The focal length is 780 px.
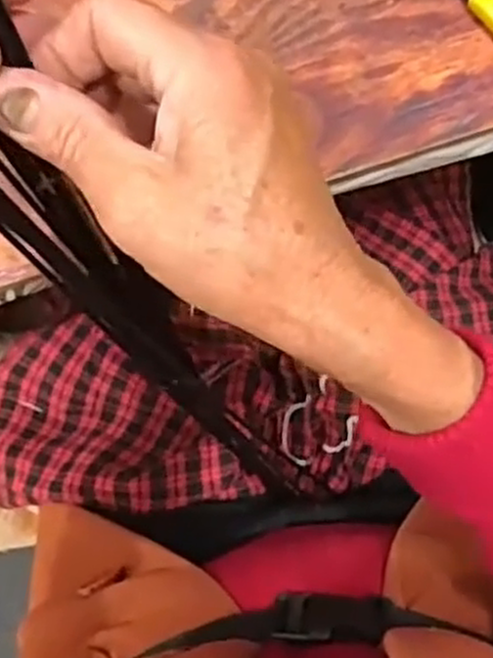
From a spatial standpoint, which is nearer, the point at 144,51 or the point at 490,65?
the point at 144,51

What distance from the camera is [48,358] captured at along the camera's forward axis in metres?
0.549

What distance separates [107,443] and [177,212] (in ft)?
1.125

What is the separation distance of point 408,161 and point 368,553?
0.207 meters

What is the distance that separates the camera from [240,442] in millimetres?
524

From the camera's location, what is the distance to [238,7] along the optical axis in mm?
390

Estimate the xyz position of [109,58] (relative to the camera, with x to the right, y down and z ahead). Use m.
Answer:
(-0.042, -0.083, 0.243)

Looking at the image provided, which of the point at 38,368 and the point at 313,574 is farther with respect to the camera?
the point at 38,368

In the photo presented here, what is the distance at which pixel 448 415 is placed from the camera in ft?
0.796

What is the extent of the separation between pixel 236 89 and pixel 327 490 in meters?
0.373

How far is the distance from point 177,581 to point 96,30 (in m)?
0.303

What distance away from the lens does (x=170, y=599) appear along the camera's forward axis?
0.429m

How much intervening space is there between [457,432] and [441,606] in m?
0.175

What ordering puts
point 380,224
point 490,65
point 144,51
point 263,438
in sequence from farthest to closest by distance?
point 380,224 → point 263,438 → point 490,65 → point 144,51

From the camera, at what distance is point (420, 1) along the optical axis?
37.9cm

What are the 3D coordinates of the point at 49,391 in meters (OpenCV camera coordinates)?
(-0.134, 0.043, 0.557)

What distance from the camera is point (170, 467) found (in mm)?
515

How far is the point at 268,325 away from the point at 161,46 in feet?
0.286

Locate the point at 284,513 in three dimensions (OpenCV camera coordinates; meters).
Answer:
(0.024, 0.116, 0.494)

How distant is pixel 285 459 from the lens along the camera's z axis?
53.8 centimetres

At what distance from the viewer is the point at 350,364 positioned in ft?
0.773

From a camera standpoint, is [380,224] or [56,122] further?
[380,224]

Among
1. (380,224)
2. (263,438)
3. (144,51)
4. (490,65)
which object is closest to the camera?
(144,51)
